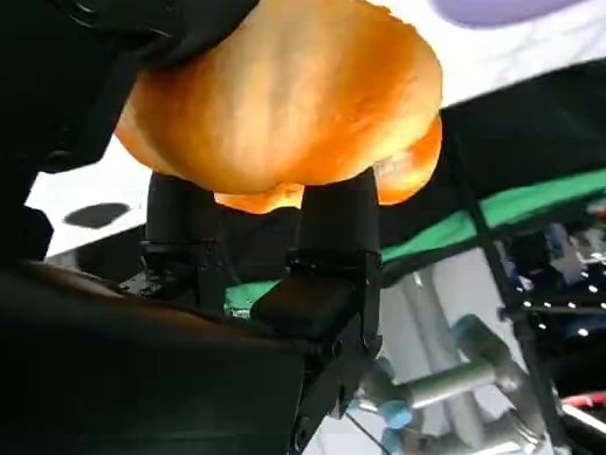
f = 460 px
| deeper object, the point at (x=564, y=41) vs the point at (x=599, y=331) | point at (x=599, y=331) |
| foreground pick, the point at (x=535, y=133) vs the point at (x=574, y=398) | point at (x=535, y=133) |
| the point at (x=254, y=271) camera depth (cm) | 85.1 |
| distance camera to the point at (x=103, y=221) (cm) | 46.4 |
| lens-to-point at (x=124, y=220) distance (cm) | 48.1 |
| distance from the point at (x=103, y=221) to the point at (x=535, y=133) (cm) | 73.1 |
